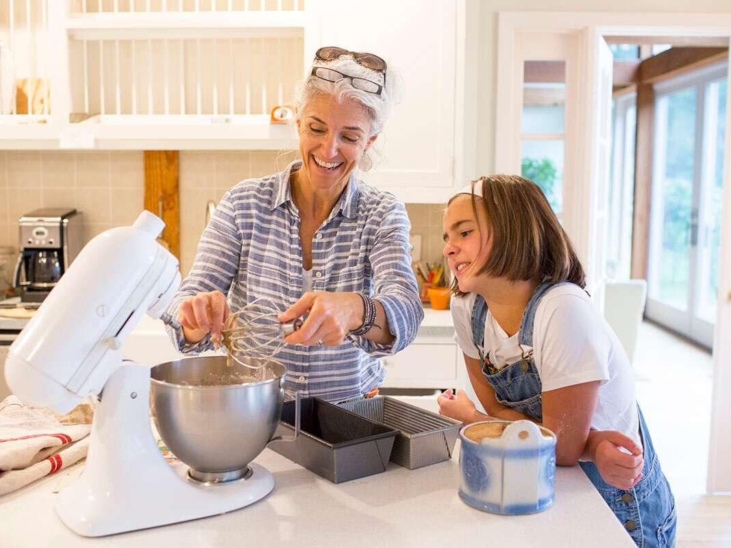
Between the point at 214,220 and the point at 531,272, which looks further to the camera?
the point at 214,220

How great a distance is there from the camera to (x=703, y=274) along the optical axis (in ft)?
24.2

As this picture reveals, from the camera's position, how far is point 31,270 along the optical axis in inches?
129

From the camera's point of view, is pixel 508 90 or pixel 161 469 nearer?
pixel 161 469

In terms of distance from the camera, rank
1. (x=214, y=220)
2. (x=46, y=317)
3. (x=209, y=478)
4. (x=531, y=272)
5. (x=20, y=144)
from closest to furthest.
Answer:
(x=46, y=317)
(x=209, y=478)
(x=531, y=272)
(x=214, y=220)
(x=20, y=144)

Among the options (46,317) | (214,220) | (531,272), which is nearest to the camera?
(46,317)

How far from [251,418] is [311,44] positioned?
221 centimetres

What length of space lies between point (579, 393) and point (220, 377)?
608 mm

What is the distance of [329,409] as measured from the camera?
147cm

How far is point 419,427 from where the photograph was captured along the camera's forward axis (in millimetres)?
1458

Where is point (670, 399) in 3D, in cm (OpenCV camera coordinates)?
(203, 83, 534)

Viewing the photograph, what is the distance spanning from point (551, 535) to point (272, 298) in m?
0.84

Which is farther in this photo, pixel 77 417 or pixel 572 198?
pixel 572 198

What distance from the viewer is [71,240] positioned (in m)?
3.41

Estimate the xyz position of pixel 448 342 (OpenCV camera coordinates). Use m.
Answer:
(0.31, 0.26, 3.03)

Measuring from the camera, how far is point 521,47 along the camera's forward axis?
139 inches

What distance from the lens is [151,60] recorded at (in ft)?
10.9

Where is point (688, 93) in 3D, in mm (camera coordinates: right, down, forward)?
(3164, -1770, 7858)

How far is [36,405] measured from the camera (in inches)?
42.0

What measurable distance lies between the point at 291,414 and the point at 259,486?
0.88 ft

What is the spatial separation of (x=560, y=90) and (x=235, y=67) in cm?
163

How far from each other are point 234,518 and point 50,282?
239cm

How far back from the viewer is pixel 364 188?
1.81m
